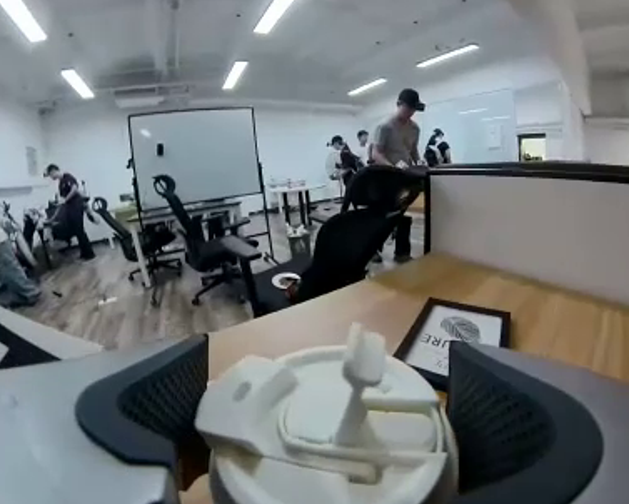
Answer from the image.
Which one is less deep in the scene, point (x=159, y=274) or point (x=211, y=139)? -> Point (x=211, y=139).
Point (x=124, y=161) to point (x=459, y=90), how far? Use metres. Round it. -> 7.2m.
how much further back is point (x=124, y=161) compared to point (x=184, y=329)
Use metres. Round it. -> 2.5m.
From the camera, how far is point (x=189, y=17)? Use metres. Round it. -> 2.5m.
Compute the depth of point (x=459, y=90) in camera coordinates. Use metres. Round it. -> 4.2m.
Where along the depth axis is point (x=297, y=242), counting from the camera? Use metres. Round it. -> 2.9m.
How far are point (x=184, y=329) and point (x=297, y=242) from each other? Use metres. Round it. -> 1.5m.
